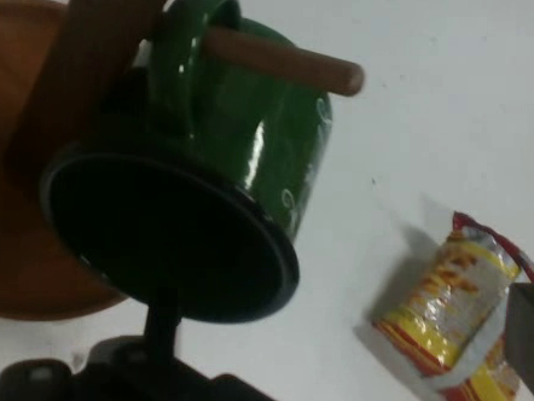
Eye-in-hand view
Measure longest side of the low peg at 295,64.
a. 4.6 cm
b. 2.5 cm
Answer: a. 4.6 cm
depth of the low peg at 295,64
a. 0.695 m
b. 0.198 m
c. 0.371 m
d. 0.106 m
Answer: b. 0.198 m
